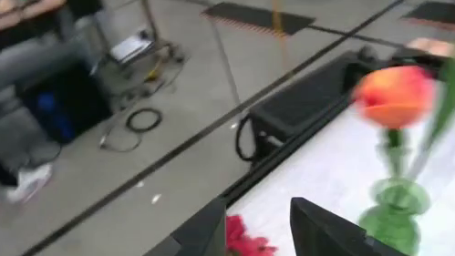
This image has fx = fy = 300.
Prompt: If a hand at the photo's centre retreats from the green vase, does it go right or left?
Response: Left.

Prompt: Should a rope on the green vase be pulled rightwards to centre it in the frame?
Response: No.

